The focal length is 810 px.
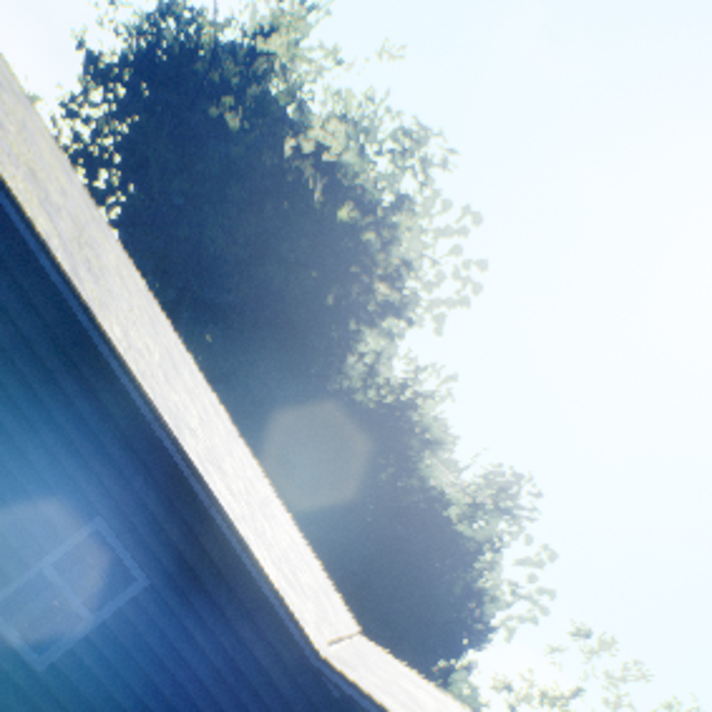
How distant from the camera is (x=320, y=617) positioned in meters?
10.5

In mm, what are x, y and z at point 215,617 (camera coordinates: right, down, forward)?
(-1660, 3113, 9075)

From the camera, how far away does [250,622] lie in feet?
30.7

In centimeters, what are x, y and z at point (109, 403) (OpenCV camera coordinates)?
(-259, 50, 815)

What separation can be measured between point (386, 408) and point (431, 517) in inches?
311

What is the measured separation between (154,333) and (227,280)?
104ft

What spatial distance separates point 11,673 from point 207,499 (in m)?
3.03

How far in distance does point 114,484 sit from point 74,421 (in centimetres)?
83

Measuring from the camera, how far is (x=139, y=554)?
27.8 ft

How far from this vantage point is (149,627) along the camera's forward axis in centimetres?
861

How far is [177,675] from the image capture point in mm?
8863

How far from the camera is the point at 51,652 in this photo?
8.02 meters

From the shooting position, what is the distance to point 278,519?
12.8 meters

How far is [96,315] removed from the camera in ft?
22.1

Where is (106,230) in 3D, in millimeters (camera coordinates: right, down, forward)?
(-3907, -1902, 12531)

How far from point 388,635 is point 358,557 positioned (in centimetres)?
493

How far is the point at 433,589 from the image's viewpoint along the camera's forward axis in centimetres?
4266
